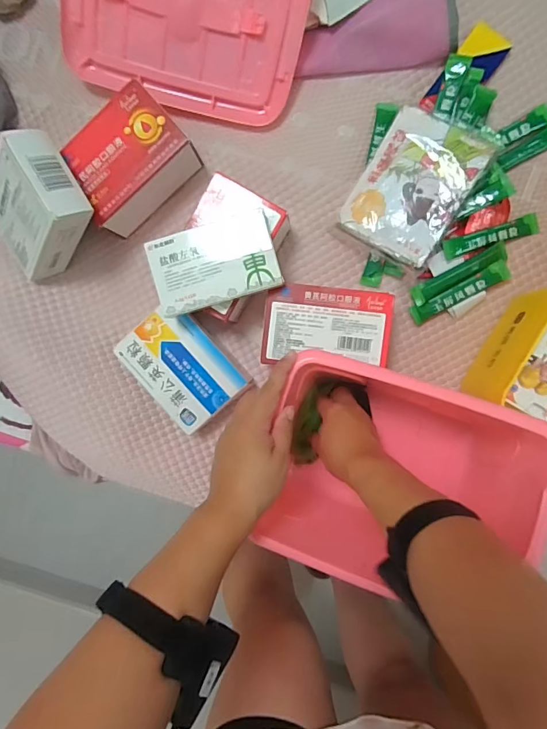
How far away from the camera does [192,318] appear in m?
0.51

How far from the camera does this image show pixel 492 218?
509 millimetres

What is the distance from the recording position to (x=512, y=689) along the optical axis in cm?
22.5

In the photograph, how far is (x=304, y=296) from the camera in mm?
470

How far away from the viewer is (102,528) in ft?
4.08

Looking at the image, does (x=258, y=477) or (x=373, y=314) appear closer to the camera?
(x=258, y=477)

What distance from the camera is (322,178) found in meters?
0.53

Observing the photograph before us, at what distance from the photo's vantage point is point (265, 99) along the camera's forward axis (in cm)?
51.7

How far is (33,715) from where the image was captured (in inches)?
9.66

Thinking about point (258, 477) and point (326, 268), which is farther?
point (326, 268)

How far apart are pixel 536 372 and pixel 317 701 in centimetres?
45.6

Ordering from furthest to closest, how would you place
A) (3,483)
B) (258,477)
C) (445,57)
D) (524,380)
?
(3,483)
(445,57)
(524,380)
(258,477)

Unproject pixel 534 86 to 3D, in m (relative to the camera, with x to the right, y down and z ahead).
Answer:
(0.301, -0.322, 0.503)

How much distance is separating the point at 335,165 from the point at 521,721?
522 millimetres

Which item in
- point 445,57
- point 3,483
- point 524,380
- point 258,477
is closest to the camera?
point 258,477

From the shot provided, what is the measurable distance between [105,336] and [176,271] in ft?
0.54

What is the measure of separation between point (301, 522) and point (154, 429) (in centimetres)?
21.9

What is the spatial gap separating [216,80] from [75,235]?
0.25 metres

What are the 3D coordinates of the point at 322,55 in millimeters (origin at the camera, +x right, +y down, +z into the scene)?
(56, -358, 503)

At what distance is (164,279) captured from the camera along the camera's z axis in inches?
18.00

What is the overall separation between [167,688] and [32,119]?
2.057ft

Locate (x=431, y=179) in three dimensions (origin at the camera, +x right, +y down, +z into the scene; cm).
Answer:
(17.0, -19.9, 46.9)
